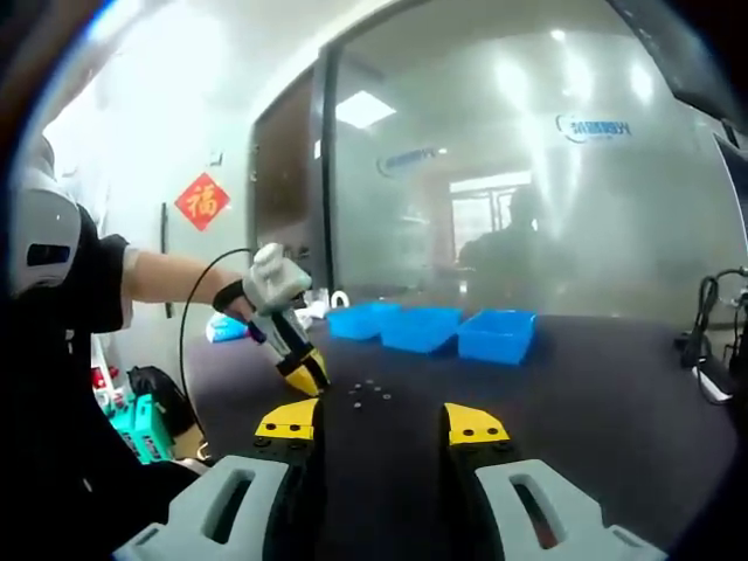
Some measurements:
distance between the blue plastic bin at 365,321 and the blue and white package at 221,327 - 39.3 cm.
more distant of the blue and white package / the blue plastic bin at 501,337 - The blue and white package.
